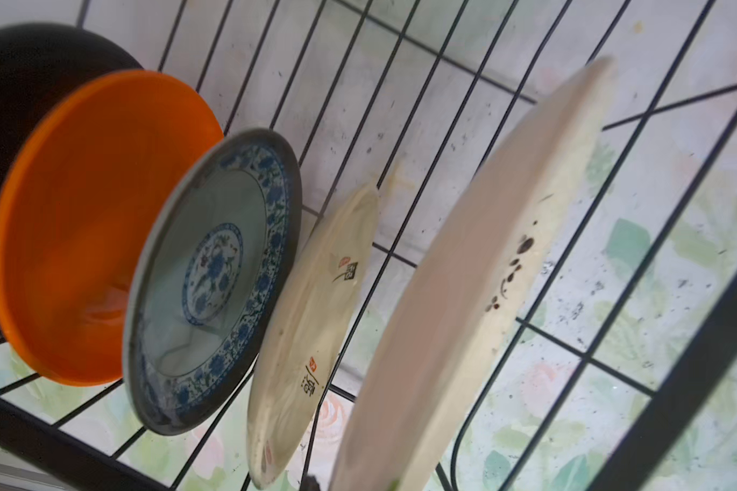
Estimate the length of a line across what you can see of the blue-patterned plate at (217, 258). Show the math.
Real size: about 13.3 cm
Opposite edges: (149, 428), (268, 129)
Apparent size = sqrt((268 - 149)^2 + (428 - 129)^2) = 322 px
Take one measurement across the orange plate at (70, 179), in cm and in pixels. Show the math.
Real size: about 12.3 cm
Opposite edges: (26, 362), (151, 71)
Apparent size = sqrt((151 - 26)^2 + (362 - 71)^2) = 317 px
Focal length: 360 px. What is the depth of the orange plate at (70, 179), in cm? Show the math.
Depth = focal length * real size / apparent size = 360 * 12.3 / 317 = 14.0 cm
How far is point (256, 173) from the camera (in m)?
0.18
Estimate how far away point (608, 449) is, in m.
0.28
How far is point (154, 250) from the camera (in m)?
0.12
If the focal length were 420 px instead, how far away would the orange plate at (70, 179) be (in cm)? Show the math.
Depth = focal length * real size / apparent size = 420 * 12.3 / 317 = 16.3 cm
